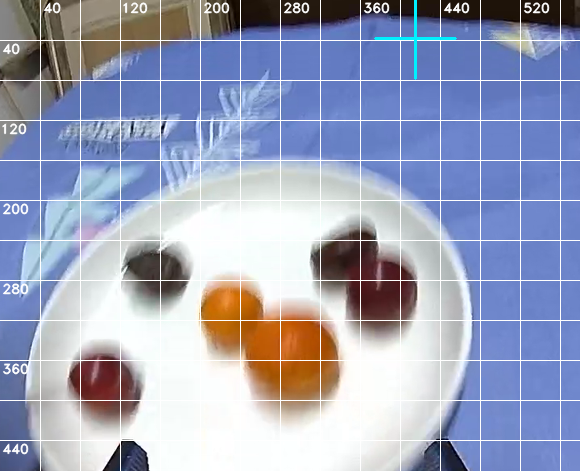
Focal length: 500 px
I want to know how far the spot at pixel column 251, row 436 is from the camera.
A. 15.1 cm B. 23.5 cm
B. 23.5 cm

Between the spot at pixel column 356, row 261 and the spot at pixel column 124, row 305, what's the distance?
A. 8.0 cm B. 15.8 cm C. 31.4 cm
B. 15.8 cm

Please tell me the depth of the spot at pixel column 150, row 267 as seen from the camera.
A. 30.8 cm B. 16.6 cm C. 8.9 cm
A. 30.8 cm

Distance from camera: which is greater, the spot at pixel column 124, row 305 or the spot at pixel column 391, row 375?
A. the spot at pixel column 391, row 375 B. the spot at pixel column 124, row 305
B. the spot at pixel column 124, row 305

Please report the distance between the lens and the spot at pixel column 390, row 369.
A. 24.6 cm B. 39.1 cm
A. 24.6 cm

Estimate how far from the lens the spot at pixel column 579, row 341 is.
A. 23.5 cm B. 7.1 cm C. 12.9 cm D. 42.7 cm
A. 23.5 cm

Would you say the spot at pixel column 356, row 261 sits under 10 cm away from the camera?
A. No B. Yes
A. No

